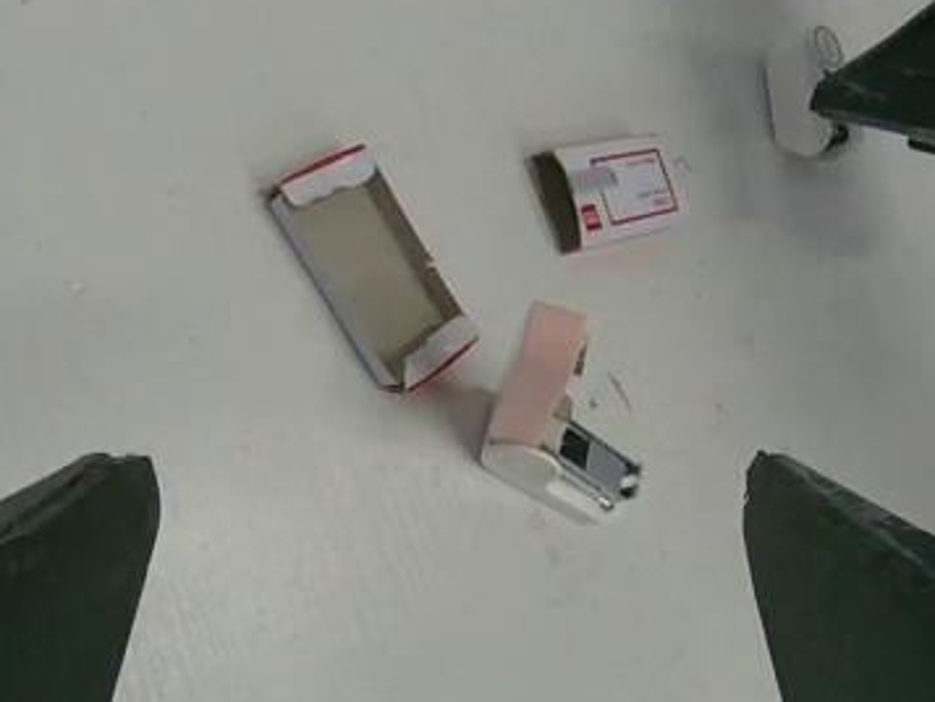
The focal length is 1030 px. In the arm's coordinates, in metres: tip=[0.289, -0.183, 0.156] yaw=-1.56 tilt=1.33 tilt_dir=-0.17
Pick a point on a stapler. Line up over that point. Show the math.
Stapler: pixel (546, 404)
Going straight down, the gripper lands at: (110, 595)
Gap right in the image ≈ 0.100 m
Gap up in the image ≈ 0.057 m
Image right, in the arm's axes = (cos(yaw), sin(yaw)) = (cos(-1.56), sin(-1.56)) = (0.011, -1.000)
Image up, in the arm's axes = (-sin(yaw), cos(yaw)) = (1.000, 0.011)
Move = gap right × image right + gap up × image up = 0.100 × (0.011, -1.000) + 0.057 × (1.000, 0.011) = (0.058, -0.099) m
New position = tip + move = (0.289, -0.183) + (0.058, -0.099) = (0.347, -0.282) m
Length of the move = √(0.058² + (-0.099)²) = 0.115 m
Lined up before the move (within 0.02 m)? 0.115 ≥ 0.02, so no
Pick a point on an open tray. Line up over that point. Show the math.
Open tray: pixel (367, 268)
Going straight down, the gripper lands at: (110, 595)
Gap right in the image ≈ 0.067 m
Gap up in the image ≈ 0.108 m
Image right, in the arm's axes = (cos(yaw), sin(yaw)) = (cos(-1.56), sin(-1.56)) = (0.011, -1.000)
Image up, in the arm's axes = (-sin(yaw), cos(yaw)) = (1.000, 0.011)
Move = gap right × image right + gap up × image up = 0.067 × (0.011, -1.000) + 0.108 × (1.000, 0.011) = (0.109, -0.066) m
New position = tip + move = (0.289, -0.183) + (0.109, -0.066) = (0.398, -0.249) m
Length of the move = √(0.109² + (-0.066)²) = 0.127 m
Lined up before the move (within 0.02 m)? 0.127 ≥ 0.02, so no
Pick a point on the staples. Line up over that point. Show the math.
Staples: pixel (611, 195)
Going straight down, the gripper lands at: (110, 595)
Gap right in the image ≈ 0.165 m
Gap up in the image ≈ 0.164 m
Image right, in the arm's axes = (cos(yaw), sin(yaw)) = (cos(-1.56), sin(-1.56)) = (0.011, -1.000)
Image up, in the arm's axes = (-sin(yaw), cos(yaw)) = (1.000, 0.011)
Move = gap right × image right + gap up × image up = 0.165 × (0.011, -1.000) + 0.164 × (1.000, 0.011) = (0.166, -0.163) m
New position = tip + move = (0.289, -0.183) + (0.166, -0.163) = (0.455, -0.346) m
Length of the move = √(0.166² + (-0.163)²) = 0.233 m
Lined up before the move (within 0.02 m)? 0.233 ≥ 0.02, so no
